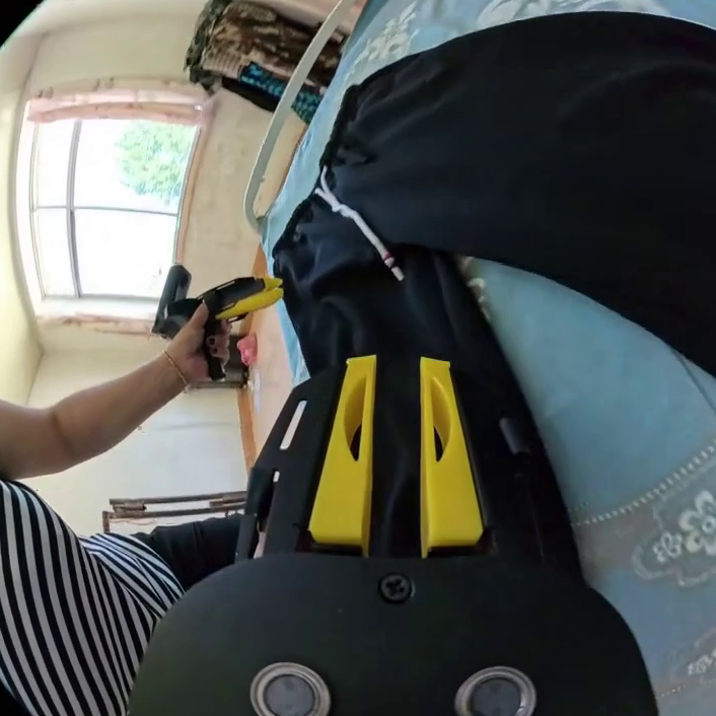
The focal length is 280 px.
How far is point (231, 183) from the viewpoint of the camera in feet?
7.16

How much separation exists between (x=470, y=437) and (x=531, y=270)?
106 millimetres

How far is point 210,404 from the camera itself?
3475 mm

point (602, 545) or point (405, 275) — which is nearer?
point (602, 545)

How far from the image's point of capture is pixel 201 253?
8.541 ft

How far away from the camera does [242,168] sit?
2.12m

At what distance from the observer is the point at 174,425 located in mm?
3129

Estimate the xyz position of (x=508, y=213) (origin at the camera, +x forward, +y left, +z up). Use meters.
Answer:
(0.134, -0.083, 0.083)

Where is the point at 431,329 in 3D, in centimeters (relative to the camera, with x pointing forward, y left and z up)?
(18.9, -5.0, 2.0)

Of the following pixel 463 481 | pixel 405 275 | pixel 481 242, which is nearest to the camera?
pixel 463 481

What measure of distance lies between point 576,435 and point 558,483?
29mm

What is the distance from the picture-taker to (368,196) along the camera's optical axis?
24.2 cm

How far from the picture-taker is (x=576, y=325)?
0.12 m

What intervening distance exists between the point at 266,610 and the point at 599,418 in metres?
0.15

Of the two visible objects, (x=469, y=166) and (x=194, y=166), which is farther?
(x=194, y=166)

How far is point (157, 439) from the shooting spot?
294.8 cm

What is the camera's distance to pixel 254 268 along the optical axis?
116.43 inches

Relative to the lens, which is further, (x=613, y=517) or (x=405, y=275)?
(x=405, y=275)

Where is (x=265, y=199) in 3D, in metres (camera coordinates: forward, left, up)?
(2.395, 0.904, 1.486)

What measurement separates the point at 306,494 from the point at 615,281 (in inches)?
5.96

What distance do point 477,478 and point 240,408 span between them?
391.6cm

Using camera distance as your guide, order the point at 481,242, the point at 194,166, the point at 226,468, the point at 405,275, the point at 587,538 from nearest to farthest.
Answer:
the point at 587,538, the point at 481,242, the point at 405,275, the point at 194,166, the point at 226,468

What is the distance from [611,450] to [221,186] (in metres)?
2.96
